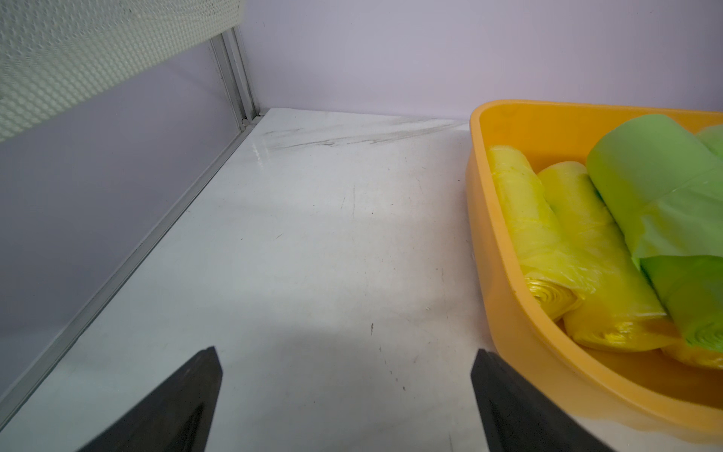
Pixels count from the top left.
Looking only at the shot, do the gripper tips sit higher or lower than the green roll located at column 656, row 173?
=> The gripper tips are lower in the shot.
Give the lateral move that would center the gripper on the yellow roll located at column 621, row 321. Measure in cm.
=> From here, 13.8 cm to the right.
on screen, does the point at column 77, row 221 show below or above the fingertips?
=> The point at column 77, row 221 appears above the fingertips in the picture.
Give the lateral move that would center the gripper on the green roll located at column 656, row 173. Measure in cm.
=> From here, 17.0 cm to the right.
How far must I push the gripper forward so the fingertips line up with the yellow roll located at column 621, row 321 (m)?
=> That'd be 0.034 m.
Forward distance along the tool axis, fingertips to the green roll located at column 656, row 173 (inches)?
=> 3.0 in more.
